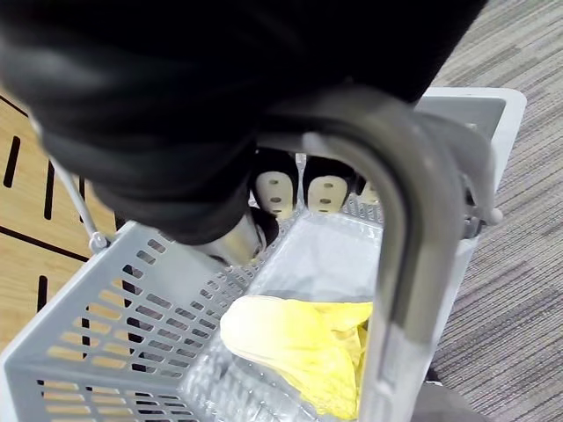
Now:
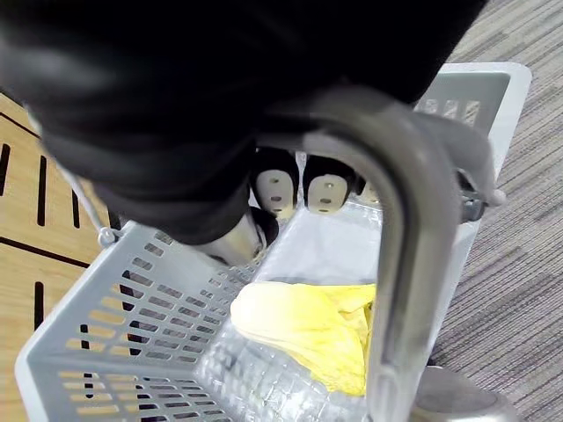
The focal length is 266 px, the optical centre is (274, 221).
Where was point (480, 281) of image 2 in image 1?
[485, 294]
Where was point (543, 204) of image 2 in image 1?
[550, 220]
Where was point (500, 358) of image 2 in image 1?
[503, 373]
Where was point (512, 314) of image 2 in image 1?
[516, 329]
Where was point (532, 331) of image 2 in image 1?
[536, 347]
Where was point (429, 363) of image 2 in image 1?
[428, 378]
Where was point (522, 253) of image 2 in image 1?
[528, 268]
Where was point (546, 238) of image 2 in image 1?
[553, 254]
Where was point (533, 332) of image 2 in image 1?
[537, 348]
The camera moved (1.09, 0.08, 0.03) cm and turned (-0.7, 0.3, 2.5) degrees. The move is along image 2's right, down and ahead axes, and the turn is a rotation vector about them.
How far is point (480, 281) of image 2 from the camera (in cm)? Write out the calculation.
Match in image 1: (485, 294)
Lens distortion: small
Without the rotation = (485, 294) rotated by (0.7, -0.3, -2.5) degrees = (485, 281)
Shift in x = 485 - 480 = 5 px, too small to triangulate
Estimated depth ~ 51.5 cm
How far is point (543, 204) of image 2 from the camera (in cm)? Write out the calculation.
Match in image 1: (550, 220)
Lens distortion: small
Without the rotation = (550, 220) rotated by (0.7, -0.3, -2.5) degrees = (547, 205)
Shift in x = 547 - 543 = 4 px, too small to triangulate
Estimated depth ~ 52.4 cm
